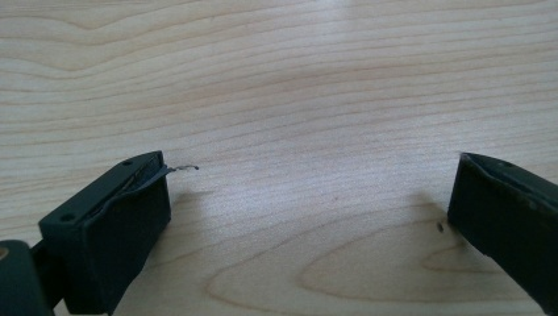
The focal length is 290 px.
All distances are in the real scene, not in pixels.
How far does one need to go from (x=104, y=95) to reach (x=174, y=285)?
104 mm

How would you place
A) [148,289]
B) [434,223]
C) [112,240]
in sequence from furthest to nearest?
[434,223]
[148,289]
[112,240]

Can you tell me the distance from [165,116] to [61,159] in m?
0.05

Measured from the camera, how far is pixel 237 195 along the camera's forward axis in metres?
0.13

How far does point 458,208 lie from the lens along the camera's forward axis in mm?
92

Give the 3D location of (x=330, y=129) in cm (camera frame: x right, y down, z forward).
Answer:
(2.5, -1.4, 14.0)

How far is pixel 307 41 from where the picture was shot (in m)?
0.16

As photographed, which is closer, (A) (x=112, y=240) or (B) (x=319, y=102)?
(A) (x=112, y=240)

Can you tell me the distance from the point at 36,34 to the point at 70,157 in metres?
0.09

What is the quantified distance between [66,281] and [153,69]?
0.12 meters

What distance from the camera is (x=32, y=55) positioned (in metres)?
0.16

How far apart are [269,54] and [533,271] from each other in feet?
0.46

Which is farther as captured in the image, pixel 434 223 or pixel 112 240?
pixel 434 223

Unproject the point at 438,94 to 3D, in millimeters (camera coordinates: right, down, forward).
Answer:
(82, -33, 146)

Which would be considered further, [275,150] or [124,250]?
[275,150]

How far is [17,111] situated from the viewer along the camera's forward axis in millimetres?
148

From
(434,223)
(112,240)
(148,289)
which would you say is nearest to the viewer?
(112,240)

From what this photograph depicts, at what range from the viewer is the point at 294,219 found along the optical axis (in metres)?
0.13

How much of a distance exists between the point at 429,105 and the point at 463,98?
0.061ft

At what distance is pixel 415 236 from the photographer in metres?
0.12

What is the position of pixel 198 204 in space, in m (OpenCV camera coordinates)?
(-0.037, 0.021, 0.130)

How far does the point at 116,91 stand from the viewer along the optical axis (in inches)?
5.94

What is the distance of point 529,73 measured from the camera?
0.15 metres
